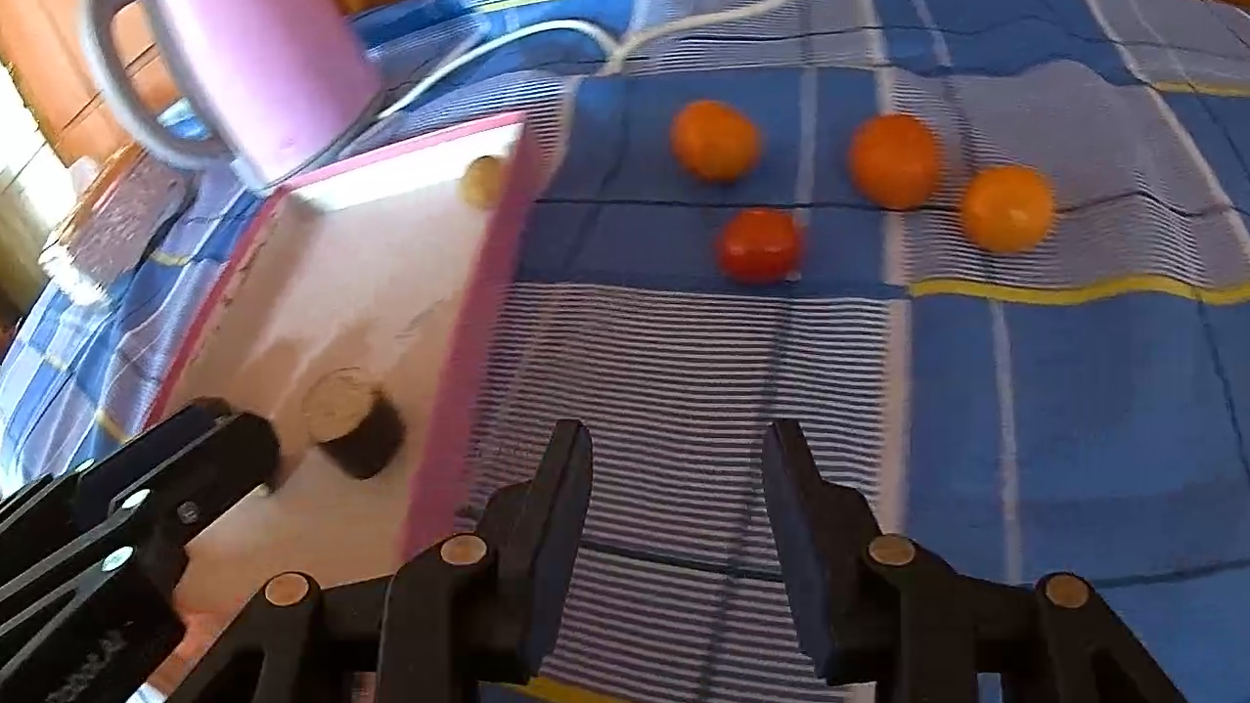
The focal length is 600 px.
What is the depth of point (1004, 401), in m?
0.17
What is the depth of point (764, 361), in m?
0.20
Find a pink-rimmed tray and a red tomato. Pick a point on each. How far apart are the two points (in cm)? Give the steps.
Pink-rimmed tray: pixel (483, 297), depth ≈ 22.4 cm
Red tomato: pixel (760, 244), depth ≈ 21.5 cm
Difference across the image ≈ 10.6 cm
Depth difference = 22.4 - 21.5 = 0.9 cm
Distance = √(difference across the image² + depth difference²) = √(10.6² + 0.9²) = 10.6 cm
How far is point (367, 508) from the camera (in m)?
0.19
